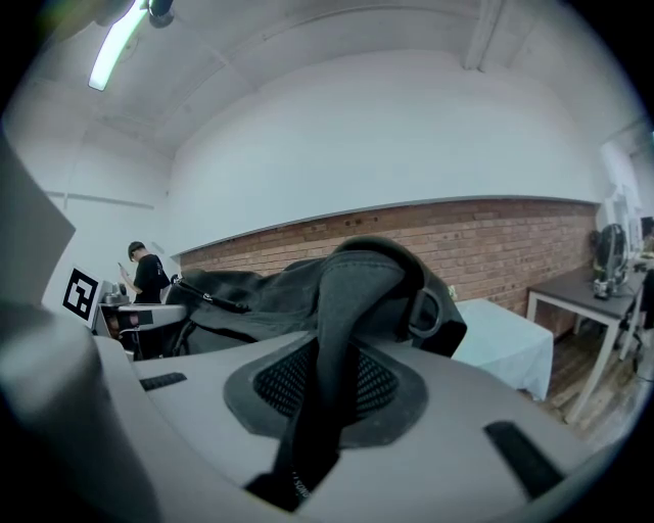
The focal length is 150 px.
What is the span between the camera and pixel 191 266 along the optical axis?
5.169ft

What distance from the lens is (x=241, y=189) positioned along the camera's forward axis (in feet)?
3.593

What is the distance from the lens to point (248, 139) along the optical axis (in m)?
1.058

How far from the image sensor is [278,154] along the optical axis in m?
0.991

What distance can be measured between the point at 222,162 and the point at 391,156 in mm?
1448

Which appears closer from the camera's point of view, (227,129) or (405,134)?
(405,134)

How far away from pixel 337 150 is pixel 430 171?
586mm

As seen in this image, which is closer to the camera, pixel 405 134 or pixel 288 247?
pixel 405 134

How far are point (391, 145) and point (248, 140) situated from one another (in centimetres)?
115.2

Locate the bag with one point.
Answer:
[257, 291]

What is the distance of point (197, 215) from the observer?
4.179ft

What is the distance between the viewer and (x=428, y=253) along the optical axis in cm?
87.8

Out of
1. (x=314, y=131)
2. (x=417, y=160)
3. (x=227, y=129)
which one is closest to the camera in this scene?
(x=417, y=160)

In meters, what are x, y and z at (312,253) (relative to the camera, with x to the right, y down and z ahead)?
(-0.115, -0.027, 1.102)

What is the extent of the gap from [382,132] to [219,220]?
1.442m

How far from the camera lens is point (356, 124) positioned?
0.835 m

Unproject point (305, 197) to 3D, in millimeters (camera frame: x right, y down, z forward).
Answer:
(-150, -388, 958)

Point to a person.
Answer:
[149, 279]

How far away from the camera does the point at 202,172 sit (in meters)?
1.237
